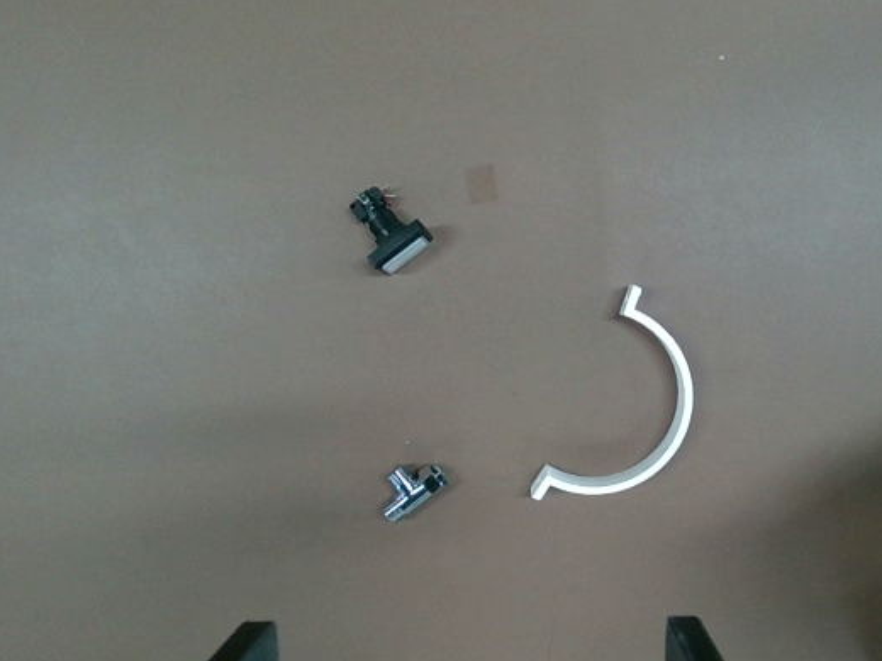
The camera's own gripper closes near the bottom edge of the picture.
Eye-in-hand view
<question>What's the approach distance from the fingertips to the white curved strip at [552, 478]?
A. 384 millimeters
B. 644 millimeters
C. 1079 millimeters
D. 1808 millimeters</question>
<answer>A. 384 millimeters</answer>
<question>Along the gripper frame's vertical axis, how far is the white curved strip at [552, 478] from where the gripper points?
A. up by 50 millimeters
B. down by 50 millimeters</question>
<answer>B. down by 50 millimeters</answer>
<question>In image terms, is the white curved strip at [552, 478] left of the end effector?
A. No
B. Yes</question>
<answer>A. No</answer>
